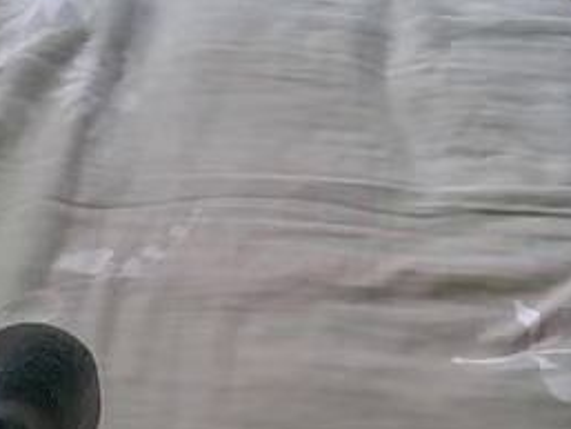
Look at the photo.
Between the spot at pixel [365, 74] and the spot at pixel [536, 396], the one more in the foreground is the spot at pixel [536, 396].
The spot at pixel [72, 18] has a depth from the camera of 21.6 inches.
Checking the spot at pixel [3, 316] against the spot at pixel [267, 172], the farther from the camera turns out to be the spot at pixel [267, 172].
